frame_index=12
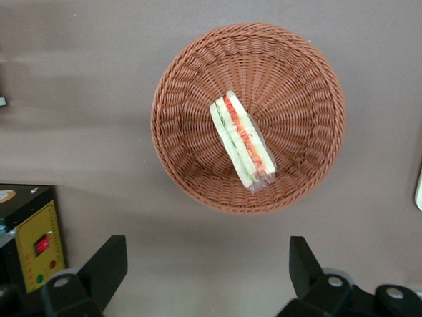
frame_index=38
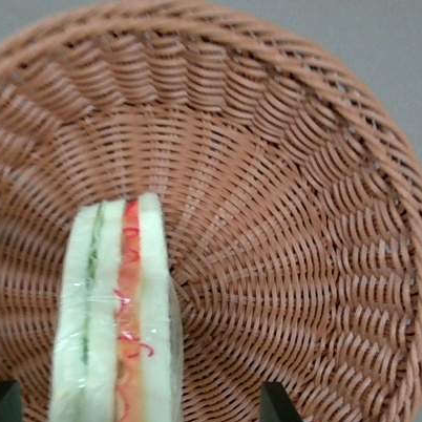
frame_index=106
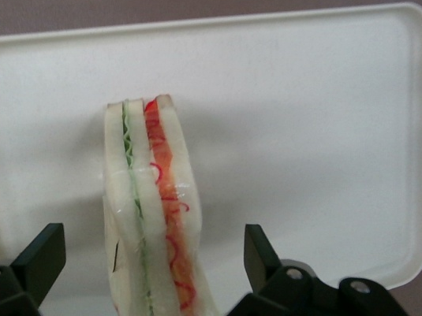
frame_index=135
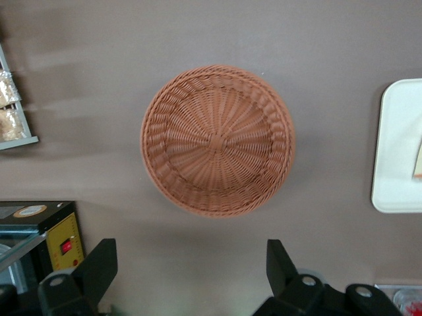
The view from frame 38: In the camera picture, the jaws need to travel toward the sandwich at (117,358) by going up.
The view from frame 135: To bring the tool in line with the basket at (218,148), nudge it right.
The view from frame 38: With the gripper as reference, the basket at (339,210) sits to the right.
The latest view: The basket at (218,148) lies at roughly 527 mm from the camera.
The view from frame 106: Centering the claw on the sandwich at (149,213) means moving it 4 mm to the left and 9 mm up.
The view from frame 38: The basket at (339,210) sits 230 mm from the camera.
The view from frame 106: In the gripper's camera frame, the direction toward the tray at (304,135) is up.
